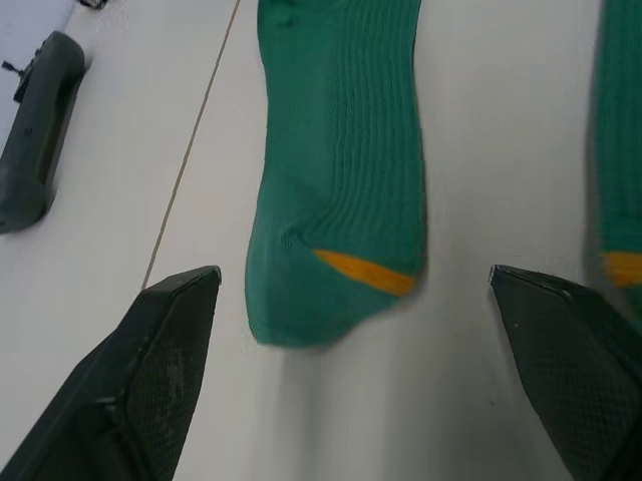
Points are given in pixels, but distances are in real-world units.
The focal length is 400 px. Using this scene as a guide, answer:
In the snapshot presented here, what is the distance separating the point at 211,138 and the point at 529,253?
6.72 inches

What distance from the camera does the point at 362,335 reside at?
0.125 m

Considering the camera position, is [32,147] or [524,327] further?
[32,147]

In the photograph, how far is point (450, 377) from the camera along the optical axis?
112 millimetres

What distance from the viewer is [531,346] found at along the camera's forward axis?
8.2cm

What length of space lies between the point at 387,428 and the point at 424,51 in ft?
0.465

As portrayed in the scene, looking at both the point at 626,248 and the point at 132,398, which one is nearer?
the point at 132,398

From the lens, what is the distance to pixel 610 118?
0.351 ft

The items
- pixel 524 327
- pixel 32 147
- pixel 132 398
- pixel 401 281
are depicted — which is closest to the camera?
pixel 132 398

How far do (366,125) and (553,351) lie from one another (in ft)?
0.320

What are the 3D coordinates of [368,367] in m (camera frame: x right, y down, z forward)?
(0.015, 0.040, 0.122)

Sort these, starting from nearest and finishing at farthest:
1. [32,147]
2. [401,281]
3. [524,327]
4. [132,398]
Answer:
[132,398] → [524,327] → [401,281] → [32,147]

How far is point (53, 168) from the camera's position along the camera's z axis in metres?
0.357

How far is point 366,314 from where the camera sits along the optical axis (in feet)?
0.408

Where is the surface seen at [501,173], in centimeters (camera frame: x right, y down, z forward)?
(5.7, -2.1, 12.5)

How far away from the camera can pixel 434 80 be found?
152 millimetres

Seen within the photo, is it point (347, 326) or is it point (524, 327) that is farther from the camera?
point (347, 326)

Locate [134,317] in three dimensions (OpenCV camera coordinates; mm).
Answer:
(-32, 13, 67)

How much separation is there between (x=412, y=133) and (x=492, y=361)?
0.078 metres

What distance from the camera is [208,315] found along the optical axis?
0.299ft

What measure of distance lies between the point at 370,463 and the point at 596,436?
68 mm

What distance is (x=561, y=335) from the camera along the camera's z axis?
70 millimetres

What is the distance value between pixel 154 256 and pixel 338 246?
0.126m
